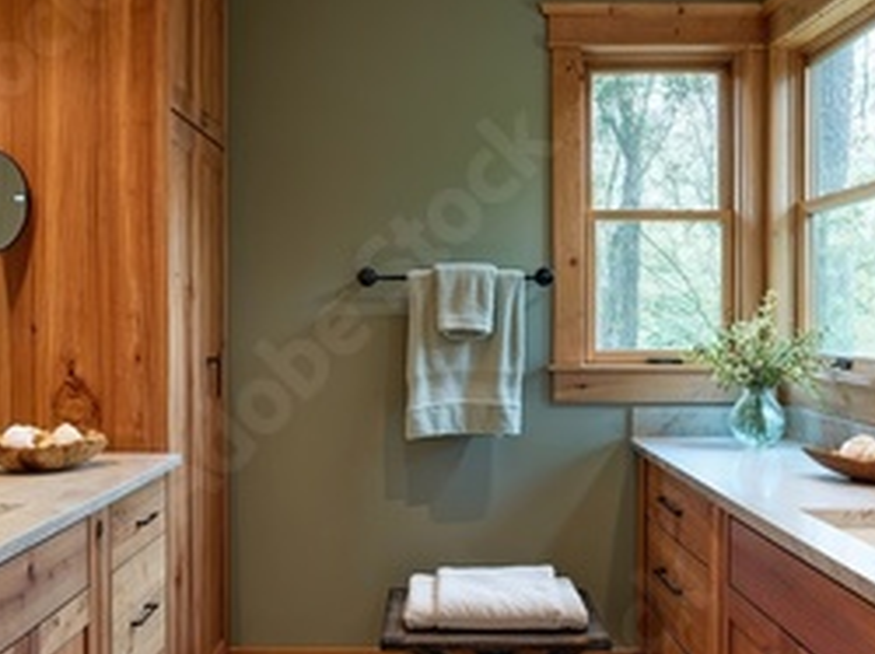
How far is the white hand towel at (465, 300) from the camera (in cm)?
305.3
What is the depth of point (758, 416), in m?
2.807
